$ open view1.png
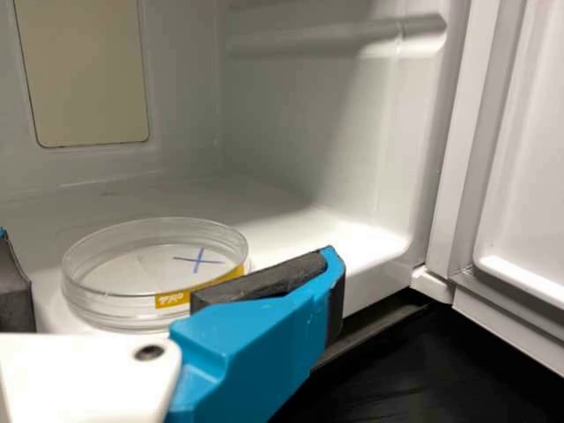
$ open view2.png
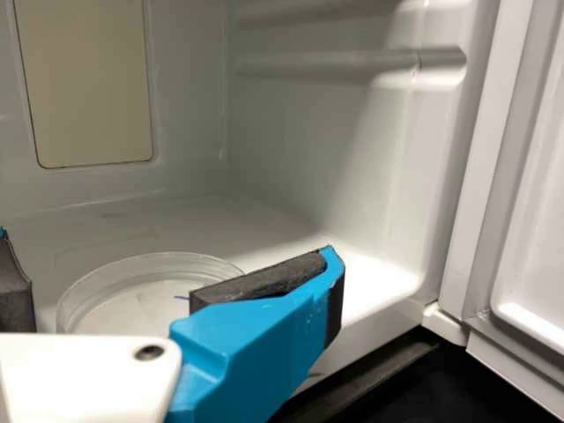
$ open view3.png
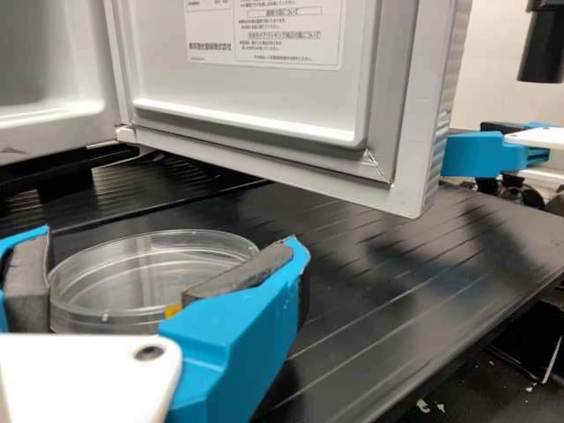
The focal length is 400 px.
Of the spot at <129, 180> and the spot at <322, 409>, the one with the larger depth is the spot at <129, 180>.
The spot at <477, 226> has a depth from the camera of 32.1 centimeters.
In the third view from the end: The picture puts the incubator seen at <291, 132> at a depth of 35.8 centimeters.
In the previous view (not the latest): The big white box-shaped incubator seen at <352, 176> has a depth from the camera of 29.5 centimeters.
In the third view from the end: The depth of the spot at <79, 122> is 37.5 centimeters.
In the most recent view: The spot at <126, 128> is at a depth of 42.9 centimeters.
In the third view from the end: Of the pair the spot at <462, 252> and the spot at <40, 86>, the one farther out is the spot at <40, 86>.
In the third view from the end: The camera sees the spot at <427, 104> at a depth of 24.3 centimeters.
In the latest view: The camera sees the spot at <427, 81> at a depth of 20.2 centimeters.
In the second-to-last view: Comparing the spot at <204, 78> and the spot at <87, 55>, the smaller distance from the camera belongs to the spot at <87, 55>.
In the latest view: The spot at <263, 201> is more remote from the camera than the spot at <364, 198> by 11.8 centimeters.
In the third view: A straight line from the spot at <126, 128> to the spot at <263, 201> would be 18.2 centimeters long.
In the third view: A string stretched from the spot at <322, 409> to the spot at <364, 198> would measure 12.8 centimeters.
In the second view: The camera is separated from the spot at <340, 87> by 29.4 centimeters.
